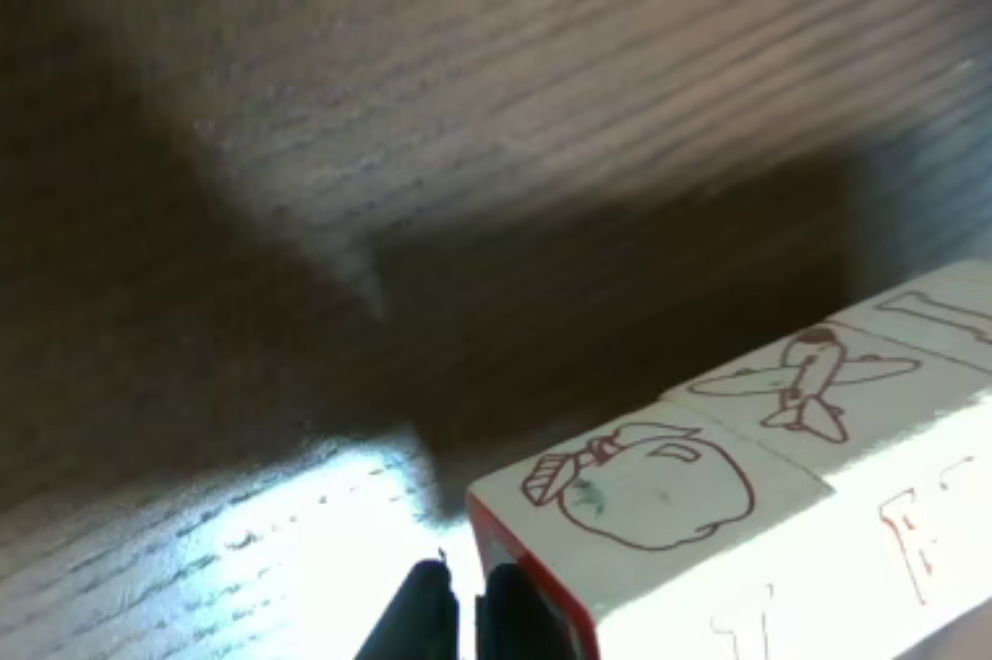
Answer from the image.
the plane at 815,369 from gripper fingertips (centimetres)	5
